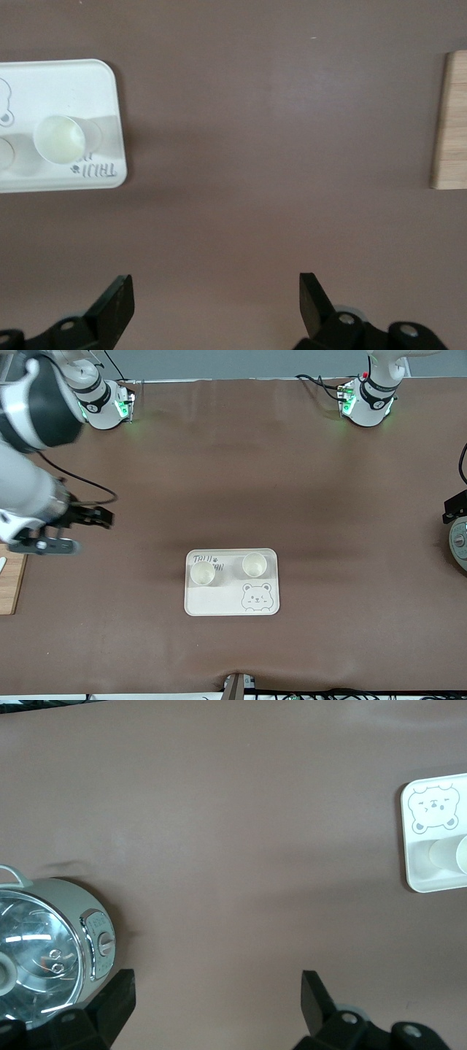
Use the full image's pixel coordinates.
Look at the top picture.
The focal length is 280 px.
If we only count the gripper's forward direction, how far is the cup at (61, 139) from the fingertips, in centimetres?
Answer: About 31 centimetres along the axis.
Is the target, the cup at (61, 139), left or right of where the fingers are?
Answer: For the cup at (61, 139), it's left.
